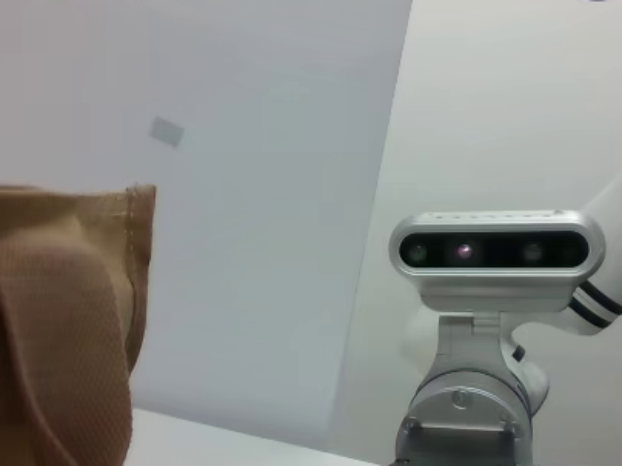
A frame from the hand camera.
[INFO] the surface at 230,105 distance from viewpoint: 81.1 centimetres
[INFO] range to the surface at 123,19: 82.2 centimetres
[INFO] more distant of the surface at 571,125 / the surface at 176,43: The surface at 571,125
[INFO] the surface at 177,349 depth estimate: 83.1 centimetres
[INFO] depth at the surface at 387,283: 181.3 centimetres
